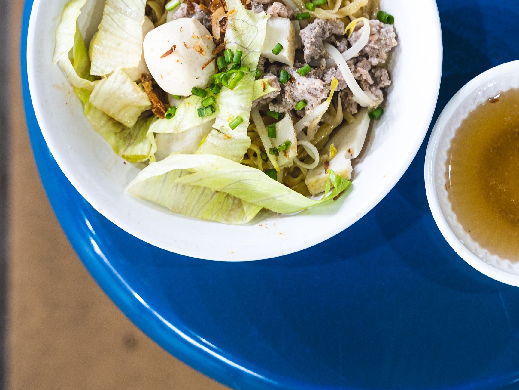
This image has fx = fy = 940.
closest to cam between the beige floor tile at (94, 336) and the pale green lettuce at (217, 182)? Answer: The pale green lettuce, it seems.
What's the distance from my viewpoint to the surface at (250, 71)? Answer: 42.0 cm from the camera.
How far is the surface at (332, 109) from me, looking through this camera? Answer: It's roughly 43.8 cm from the lens.
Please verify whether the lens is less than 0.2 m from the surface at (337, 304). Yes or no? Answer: No
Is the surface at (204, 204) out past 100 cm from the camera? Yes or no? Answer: No
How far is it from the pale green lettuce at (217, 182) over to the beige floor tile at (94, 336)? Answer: It comes to 31.3 cm.
